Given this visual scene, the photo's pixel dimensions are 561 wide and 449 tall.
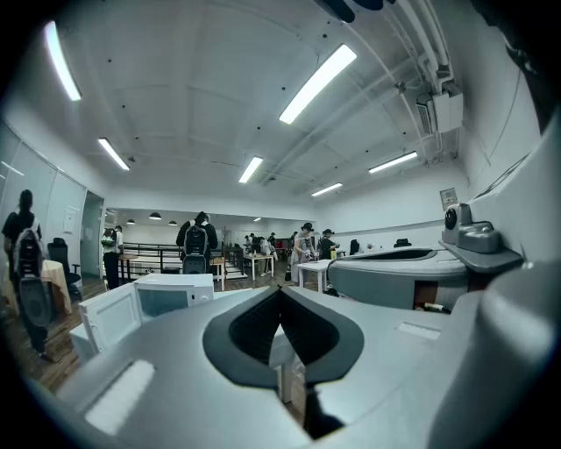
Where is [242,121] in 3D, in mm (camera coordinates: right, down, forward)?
(-765, -2059, 2282)

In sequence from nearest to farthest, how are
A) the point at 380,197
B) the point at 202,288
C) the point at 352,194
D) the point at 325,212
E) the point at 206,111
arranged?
the point at 202,288
the point at 206,111
the point at 380,197
the point at 352,194
the point at 325,212

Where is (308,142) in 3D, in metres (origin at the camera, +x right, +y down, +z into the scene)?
(0.680, -1.837, 2.764)

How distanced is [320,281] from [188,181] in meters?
4.48

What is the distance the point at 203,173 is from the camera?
3.86 metres

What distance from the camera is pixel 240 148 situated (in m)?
3.07

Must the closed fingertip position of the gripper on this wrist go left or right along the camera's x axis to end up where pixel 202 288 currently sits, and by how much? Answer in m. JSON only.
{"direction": "left", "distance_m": 0.390}

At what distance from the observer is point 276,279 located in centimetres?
392.1

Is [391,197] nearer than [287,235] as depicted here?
Yes

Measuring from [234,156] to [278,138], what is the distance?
1.39 metres

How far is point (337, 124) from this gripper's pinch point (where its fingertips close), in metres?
3.01

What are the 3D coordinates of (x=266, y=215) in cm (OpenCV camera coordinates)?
(-47.8, -23.5, 491.4)

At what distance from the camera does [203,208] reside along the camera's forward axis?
378.0cm

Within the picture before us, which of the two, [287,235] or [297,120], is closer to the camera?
[297,120]

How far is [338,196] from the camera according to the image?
5202 millimetres

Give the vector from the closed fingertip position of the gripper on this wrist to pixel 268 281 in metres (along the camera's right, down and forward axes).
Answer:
(-0.334, 1.742, 3.598)

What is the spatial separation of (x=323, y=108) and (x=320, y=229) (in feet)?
15.63

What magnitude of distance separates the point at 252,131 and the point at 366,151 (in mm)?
2898

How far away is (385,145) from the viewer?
2481mm

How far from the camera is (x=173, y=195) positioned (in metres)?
3.31

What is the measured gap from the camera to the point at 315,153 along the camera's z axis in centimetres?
318.7

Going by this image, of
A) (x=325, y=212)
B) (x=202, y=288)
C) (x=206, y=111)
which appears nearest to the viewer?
(x=202, y=288)

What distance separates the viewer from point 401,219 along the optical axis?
3298 millimetres

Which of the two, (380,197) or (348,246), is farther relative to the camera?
(348,246)

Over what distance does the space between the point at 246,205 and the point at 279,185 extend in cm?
155.0

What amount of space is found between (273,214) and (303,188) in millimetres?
1665

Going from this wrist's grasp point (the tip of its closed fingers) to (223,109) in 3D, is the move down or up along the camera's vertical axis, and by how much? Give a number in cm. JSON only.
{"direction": "up", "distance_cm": 216.8}
